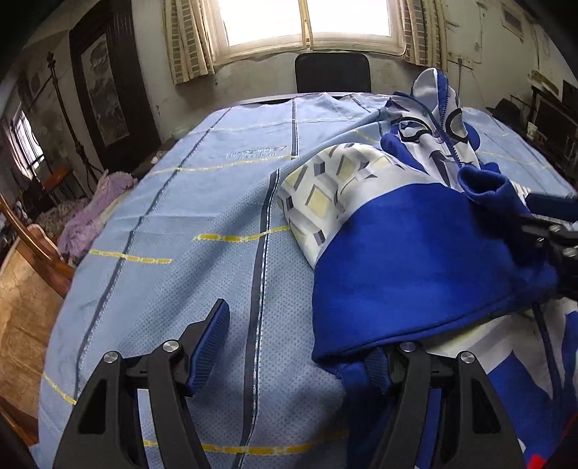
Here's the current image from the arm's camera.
Operator: What's the 3D distance the surface at (x=171, y=194) to the surface at (x=301, y=318) in millimeters?
Robot: It's about 207 millimeters.
Operator: Compute the depth of the surface at (x=367, y=246) in camera coordinates. (Unit: millimeters)
Robot: I'd say 108 millimeters.
Operator: If you stretched a string from the surface at (x=268, y=73) straight to the surface at (x=367, y=246), how long would it be in millimeters?
Robot: I'd say 1377 millimeters.
Operator: how far is the surface at (x=252, y=416) from the surface at (x=405, y=182) in real life
(Unit: millimeters)
Robot: Just about 160 millimeters.
Operator: How far back from the lens is the surface at (x=171, y=194) in millimeters?
Robot: Maybe 231 millimeters.
Operator: At what distance from the camera does the surface at (x=301, y=318) appear in millimeters?
Robot: 125 millimeters or so.
